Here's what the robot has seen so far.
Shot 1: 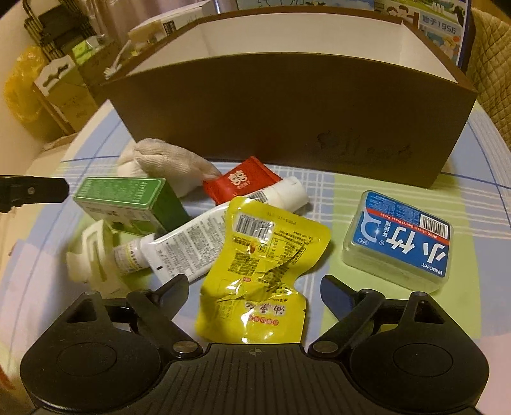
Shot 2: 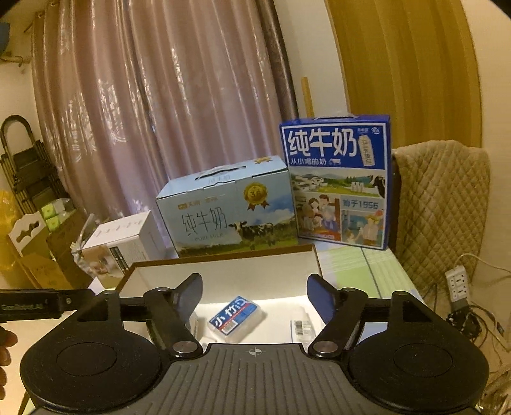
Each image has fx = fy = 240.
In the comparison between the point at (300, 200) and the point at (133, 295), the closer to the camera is the point at (133, 295).
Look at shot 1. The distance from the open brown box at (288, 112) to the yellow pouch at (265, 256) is 4.4 in.
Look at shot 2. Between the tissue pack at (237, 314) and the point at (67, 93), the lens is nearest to the tissue pack at (237, 314).
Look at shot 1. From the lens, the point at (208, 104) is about 7.4 in away.
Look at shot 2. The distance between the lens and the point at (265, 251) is 15.0 in.
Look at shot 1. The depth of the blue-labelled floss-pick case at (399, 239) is 5.6 in.
